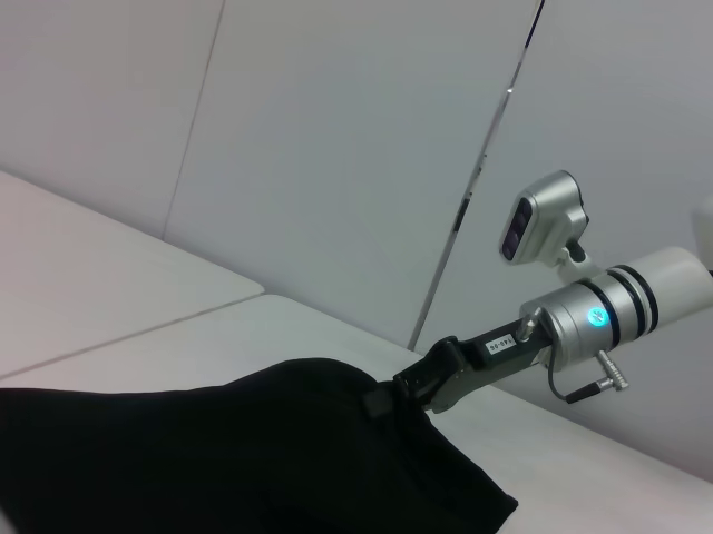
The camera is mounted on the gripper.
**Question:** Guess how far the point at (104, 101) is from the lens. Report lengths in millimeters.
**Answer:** Roughly 968 mm

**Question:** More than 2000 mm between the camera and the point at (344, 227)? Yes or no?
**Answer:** No

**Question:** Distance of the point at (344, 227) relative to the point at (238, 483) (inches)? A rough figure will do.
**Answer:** Roughly 19 in

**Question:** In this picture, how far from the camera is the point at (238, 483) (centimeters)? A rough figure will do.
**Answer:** Roughly 44 cm

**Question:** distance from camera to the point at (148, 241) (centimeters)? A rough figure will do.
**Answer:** Roughly 93 cm

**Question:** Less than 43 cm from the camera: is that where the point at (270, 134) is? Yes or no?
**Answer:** No

